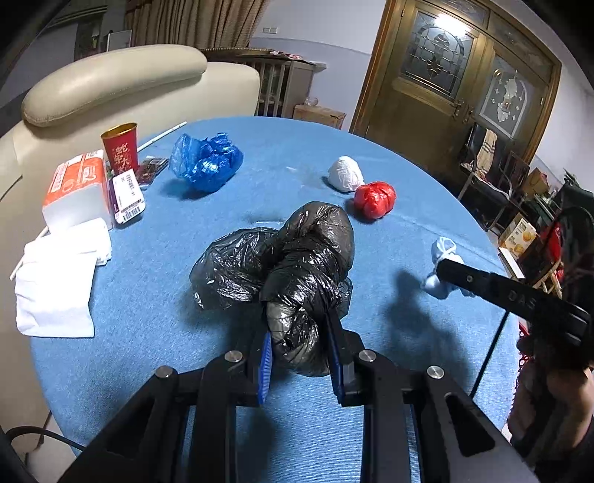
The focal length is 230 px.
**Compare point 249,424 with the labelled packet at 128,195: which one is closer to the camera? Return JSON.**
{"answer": "point 249,424"}

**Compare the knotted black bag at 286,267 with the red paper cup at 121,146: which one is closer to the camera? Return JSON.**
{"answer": "knotted black bag"}

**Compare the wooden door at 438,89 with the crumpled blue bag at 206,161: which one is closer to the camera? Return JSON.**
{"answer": "crumpled blue bag"}

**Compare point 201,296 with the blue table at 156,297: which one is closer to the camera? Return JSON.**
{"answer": "point 201,296"}

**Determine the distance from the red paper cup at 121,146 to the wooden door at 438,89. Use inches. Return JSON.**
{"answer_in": 106.1}

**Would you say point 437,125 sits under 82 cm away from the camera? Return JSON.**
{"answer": false}

